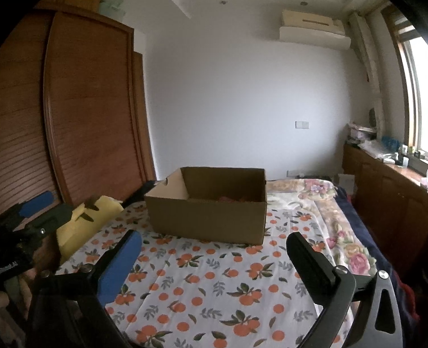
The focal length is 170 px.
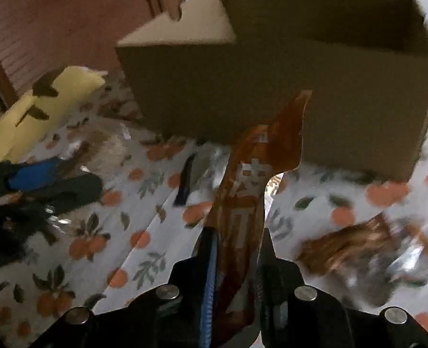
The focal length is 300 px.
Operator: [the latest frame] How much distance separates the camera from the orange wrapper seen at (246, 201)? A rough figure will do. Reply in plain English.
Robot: The camera is separated from the orange wrapper seen at (246, 201) by 122 millimetres.
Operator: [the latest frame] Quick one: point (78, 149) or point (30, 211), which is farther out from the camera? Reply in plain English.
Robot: Between point (30, 211) and point (78, 149), the one lying at greater depth is point (78, 149).
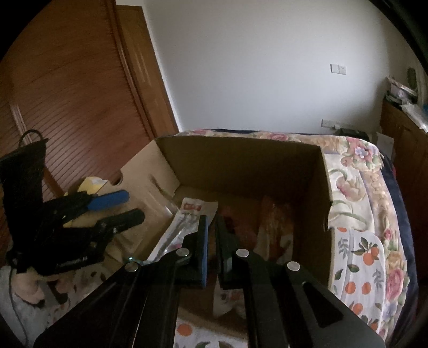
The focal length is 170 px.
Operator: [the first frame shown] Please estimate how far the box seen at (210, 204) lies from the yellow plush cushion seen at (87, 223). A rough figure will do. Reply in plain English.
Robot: The real-world distance between the box seen at (210, 204) and the yellow plush cushion seen at (87, 223) is approximately 600 millimetres.
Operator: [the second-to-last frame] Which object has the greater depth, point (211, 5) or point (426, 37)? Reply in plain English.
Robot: Of the two, point (211, 5) and point (426, 37), the farther is point (211, 5).
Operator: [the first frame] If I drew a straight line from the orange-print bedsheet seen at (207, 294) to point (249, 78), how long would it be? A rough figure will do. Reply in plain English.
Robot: The distance separating the orange-print bedsheet seen at (207, 294) and point (249, 78) is roughly 2071 millimetres.
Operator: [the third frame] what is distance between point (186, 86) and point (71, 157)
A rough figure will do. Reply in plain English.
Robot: A straight line from point (186, 86) to point (71, 157) would be 1574 millimetres long.
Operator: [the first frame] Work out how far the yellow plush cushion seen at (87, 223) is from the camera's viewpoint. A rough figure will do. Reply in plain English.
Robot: The yellow plush cushion seen at (87, 223) is at a depth of 591 millimetres.
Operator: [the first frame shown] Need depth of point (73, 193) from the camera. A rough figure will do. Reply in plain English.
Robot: The distance from the camera to point (73, 193) is 678 millimetres.
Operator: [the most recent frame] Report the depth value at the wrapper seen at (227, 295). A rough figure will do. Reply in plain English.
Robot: Along the camera's viewing axis, the wrapper seen at (227, 295) is 176 millimetres out.
